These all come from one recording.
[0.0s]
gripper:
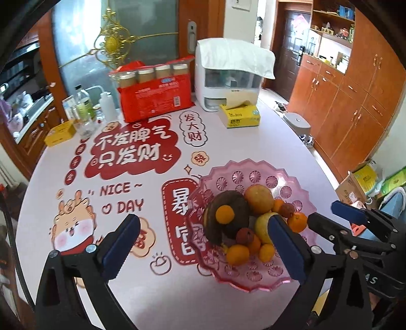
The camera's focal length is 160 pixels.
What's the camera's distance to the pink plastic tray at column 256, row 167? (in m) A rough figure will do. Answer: 0.35
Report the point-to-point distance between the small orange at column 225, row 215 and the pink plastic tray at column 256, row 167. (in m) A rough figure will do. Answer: 0.15
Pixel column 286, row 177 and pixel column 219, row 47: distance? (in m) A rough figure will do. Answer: 0.46
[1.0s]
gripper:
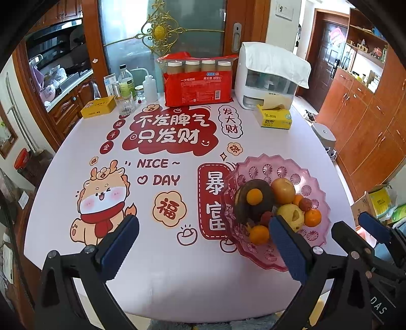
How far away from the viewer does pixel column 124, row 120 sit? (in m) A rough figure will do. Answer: 0.57
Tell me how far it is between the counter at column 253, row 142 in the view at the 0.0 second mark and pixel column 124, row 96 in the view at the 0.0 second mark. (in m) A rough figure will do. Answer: 0.48
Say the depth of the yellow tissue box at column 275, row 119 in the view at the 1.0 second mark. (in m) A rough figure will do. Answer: 0.52
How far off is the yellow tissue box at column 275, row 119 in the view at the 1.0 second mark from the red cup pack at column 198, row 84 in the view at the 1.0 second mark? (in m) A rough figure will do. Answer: 0.33
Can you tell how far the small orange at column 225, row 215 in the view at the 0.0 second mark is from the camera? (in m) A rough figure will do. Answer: 0.26
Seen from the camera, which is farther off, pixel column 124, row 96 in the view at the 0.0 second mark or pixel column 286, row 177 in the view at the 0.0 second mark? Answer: pixel column 124, row 96 in the view at the 0.0 second mark
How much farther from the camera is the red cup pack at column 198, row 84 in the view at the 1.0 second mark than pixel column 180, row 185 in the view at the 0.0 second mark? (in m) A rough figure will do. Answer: 0.16
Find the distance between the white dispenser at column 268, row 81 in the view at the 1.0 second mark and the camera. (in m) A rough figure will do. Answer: 0.51
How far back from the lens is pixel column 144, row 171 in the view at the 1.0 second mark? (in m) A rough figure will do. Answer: 0.42
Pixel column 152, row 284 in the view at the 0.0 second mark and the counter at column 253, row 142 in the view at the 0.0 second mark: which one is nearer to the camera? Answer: pixel column 152, row 284 in the view at the 0.0 second mark
